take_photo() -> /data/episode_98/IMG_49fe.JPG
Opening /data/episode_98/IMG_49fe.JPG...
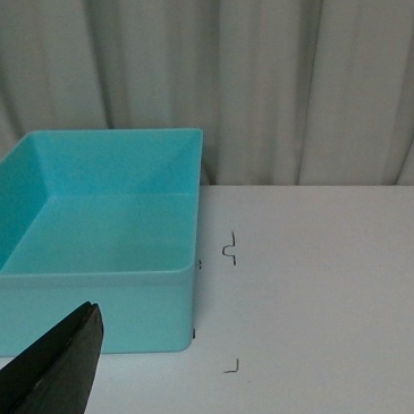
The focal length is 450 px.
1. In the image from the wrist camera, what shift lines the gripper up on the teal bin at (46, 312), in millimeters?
left 170 / down 196
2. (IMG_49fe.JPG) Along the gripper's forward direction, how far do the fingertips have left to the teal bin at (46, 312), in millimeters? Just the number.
210
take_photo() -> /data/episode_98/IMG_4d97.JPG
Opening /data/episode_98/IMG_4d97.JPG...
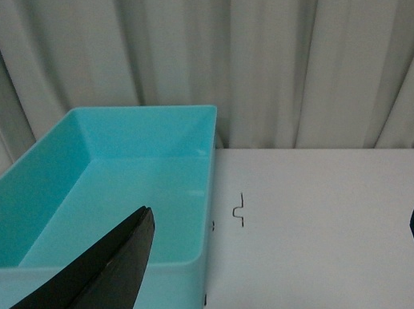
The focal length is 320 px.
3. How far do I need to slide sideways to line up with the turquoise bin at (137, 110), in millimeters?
left 182
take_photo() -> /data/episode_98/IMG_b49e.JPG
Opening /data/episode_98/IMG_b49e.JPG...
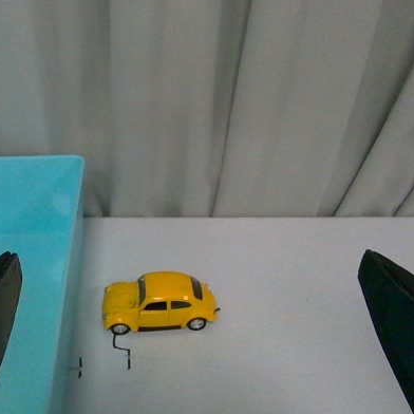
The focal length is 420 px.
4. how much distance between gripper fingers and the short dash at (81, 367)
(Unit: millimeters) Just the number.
302
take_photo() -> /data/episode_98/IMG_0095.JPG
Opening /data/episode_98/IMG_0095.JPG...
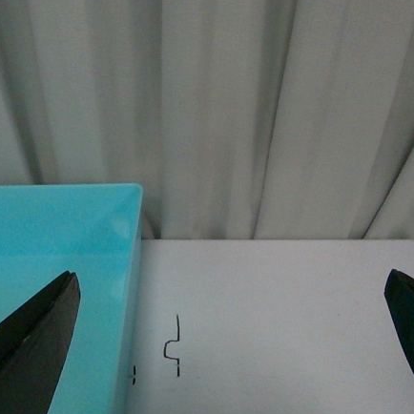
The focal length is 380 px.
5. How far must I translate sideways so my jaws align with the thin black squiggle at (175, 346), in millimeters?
left 26
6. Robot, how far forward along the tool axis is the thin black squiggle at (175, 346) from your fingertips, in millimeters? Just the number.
178
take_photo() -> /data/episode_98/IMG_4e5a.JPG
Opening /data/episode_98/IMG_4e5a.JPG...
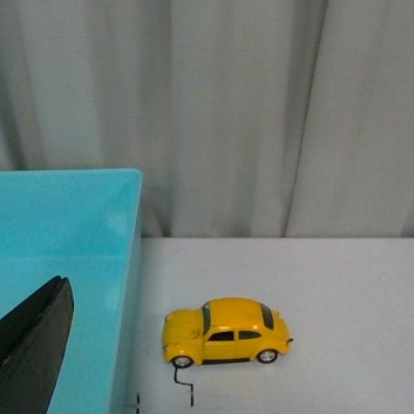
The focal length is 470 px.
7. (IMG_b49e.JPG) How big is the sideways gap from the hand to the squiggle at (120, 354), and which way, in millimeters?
left 30
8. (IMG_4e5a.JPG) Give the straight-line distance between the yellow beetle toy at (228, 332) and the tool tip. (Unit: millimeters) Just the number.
288
